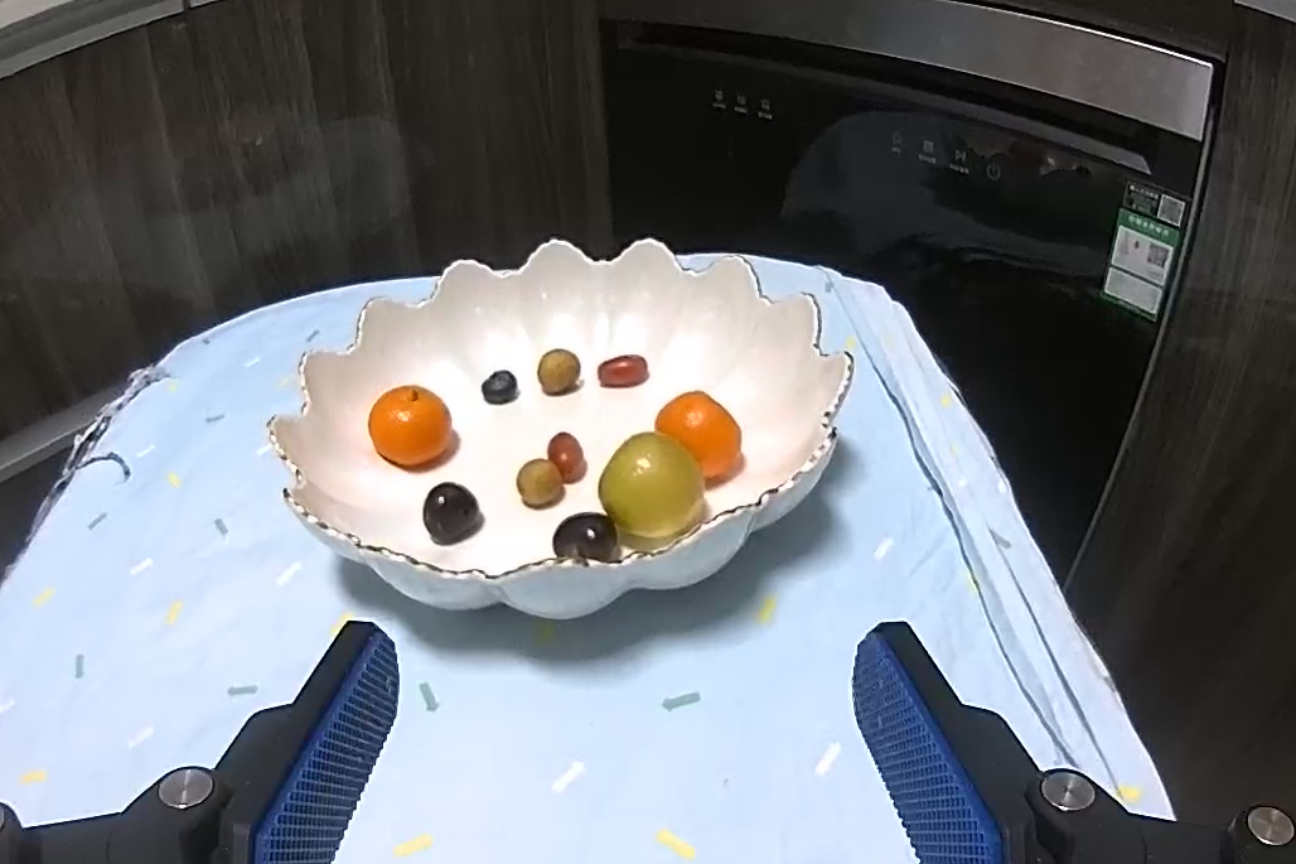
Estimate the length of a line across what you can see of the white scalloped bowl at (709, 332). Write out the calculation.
Physical size: about 27.0 cm
Opposite edges: (286, 497), (849, 356)
Apparent size = sqrt((849 - 286)^2 + (497 - 356)^2) = 580 px
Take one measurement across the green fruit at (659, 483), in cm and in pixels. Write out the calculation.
Physical size: about 4.5 cm
Opposite edges: (615, 521), (692, 456)
Apparent size = sqrt((692 - 615)^2 + (521 - 456)^2) = 101 px
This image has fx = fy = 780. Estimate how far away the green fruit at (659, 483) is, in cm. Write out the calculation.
Depth = focal length * physical size / apparent size = 780 * 4.5 / 101 = 34.8 cm
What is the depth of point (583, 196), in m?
0.875
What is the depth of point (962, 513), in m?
0.357
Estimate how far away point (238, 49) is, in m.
0.559
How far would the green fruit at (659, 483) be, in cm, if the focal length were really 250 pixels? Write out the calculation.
Depth = focal length * physical size / apparent size = 250 * 4.5 / 101 = 11.1 cm
